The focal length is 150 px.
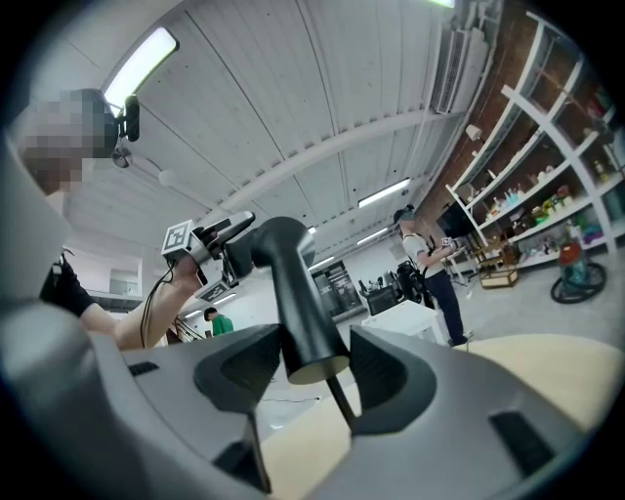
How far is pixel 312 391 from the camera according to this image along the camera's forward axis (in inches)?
65.13

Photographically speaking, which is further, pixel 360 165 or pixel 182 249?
pixel 360 165

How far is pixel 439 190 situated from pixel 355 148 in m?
2.768

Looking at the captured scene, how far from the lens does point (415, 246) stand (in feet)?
4.376

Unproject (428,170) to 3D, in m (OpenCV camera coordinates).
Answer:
(2.930, -2.210, 2.996)

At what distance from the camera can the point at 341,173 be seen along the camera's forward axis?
2.292 meters

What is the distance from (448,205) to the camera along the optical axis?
2.621 m

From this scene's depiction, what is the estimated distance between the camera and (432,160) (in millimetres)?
2668

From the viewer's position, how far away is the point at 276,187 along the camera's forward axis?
6.773 feet

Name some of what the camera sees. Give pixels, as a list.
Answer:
- stem (342, 404)

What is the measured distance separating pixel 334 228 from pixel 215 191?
2793mm

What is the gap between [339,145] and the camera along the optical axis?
158.5cm

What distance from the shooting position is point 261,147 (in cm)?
140.9

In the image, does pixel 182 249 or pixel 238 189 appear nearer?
pixel 182 249

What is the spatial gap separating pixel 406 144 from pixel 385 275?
336.8 centimetres

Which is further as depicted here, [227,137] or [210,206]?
[210,206]

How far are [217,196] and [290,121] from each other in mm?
1338

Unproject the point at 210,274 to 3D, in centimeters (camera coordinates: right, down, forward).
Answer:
(-17.8, 3.4, 21.5)
